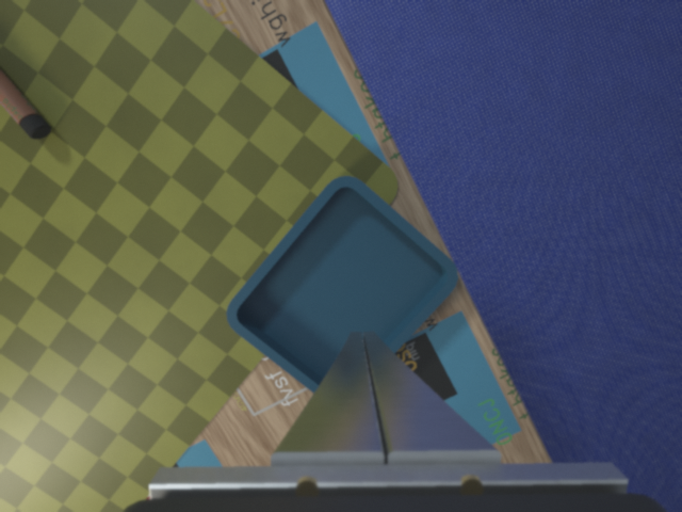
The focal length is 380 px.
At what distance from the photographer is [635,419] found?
117.3 cm

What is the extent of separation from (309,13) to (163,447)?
0.35m

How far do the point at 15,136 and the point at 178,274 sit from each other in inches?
5.82

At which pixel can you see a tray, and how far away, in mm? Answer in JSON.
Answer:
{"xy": [340, 283], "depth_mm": 283}

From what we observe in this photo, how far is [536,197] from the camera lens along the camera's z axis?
1058 millimetres

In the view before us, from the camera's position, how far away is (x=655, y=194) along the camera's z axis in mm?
1057

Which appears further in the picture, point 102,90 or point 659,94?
point 659,94

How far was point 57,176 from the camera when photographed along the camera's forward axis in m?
0.27

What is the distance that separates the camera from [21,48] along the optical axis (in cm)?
25.9

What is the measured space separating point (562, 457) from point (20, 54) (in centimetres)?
152.1

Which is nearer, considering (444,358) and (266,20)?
(266,20)

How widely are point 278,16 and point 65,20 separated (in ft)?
0.47

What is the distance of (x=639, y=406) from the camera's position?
1165 mm

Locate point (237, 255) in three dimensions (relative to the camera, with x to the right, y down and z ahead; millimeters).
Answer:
(-78, 0, 283)

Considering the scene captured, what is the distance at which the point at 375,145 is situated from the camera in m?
0.27

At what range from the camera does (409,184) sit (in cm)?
27.5

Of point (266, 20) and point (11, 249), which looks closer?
point (266, 20)

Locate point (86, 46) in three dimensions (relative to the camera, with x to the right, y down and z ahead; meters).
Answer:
(-0.174, -0.143, 0.258)
